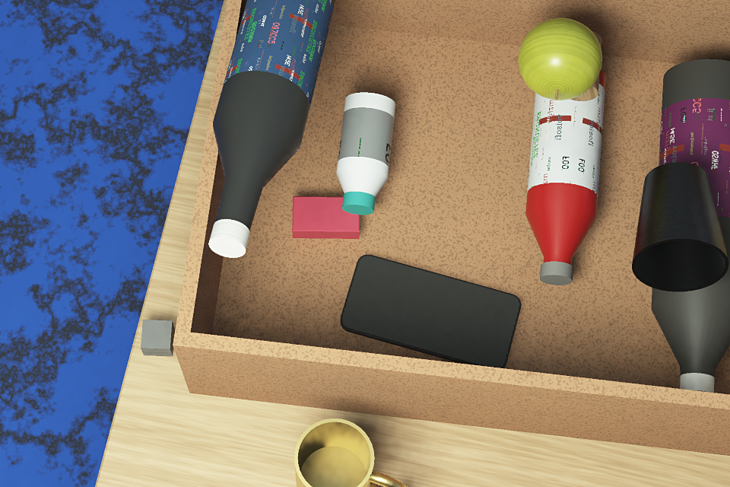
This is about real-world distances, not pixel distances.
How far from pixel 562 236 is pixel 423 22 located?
10.29 inches

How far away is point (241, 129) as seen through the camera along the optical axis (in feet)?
4.080

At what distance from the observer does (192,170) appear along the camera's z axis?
147.0 centimetres

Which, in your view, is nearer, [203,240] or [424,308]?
[203,240]

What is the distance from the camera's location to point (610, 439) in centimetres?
138.5

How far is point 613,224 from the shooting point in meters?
1.461

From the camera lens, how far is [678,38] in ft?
4.812

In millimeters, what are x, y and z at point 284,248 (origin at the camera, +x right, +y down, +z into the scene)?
(-76, 5, 1444)

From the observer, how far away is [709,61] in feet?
4.670

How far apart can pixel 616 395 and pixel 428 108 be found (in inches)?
15.36

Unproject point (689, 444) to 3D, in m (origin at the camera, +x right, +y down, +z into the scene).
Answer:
(0.291, 0.180, 1.367)

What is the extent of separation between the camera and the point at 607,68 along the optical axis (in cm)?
151.4

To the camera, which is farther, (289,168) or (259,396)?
(289,168)

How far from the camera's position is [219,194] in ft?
4.400

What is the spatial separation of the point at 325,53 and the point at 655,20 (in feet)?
1.059

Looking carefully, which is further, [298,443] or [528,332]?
[528,332]

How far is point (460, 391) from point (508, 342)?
14.8cm
